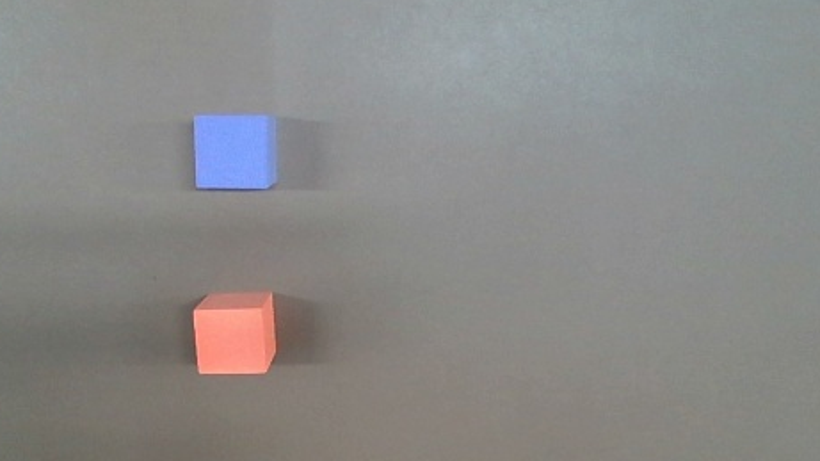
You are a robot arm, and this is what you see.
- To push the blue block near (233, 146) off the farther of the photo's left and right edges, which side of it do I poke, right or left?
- Left.
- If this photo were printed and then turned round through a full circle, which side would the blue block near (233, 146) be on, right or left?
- Left.
